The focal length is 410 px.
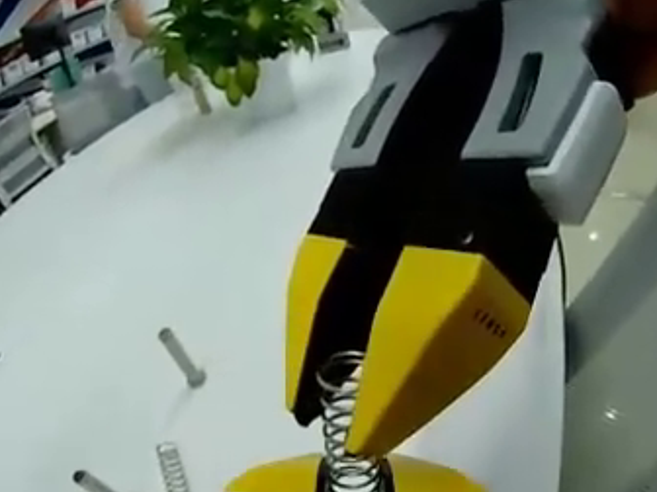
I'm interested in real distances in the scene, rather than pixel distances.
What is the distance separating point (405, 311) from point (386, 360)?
10 mm

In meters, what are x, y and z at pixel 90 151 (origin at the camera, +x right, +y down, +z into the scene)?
(-0.688, -0.279, 1.034)

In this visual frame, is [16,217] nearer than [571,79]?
No

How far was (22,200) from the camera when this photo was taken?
34.79 inches

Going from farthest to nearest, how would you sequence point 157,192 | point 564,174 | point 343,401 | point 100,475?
point 157,192 > point 100,475 > point 343,401 > point 564,174

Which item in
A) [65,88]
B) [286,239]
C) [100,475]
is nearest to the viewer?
[100,475]

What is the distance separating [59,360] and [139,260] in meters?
0.161

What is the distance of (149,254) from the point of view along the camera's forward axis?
0.480m

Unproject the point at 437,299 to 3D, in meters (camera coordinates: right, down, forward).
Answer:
(0.020, 0.010, 0.073)

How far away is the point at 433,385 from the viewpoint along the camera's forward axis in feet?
0.248

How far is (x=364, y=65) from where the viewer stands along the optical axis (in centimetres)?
105.6

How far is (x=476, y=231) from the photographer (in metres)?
0.074

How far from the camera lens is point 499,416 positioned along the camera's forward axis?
9.07 inches

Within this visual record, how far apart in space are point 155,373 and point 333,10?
765 mm

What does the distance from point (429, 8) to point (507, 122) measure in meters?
0.059

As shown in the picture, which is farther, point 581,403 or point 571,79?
point 581,403

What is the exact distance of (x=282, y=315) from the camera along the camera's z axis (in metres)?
0.348

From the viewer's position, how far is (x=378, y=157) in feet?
0.360

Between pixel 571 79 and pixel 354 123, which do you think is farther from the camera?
pixel 354 123

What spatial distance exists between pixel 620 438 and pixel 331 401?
236 mm

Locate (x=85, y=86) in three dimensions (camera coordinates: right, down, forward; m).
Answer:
(-1.840, -1.207, 2.557)

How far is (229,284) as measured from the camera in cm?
39.9

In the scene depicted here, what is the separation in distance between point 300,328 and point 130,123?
130.2 centimetres
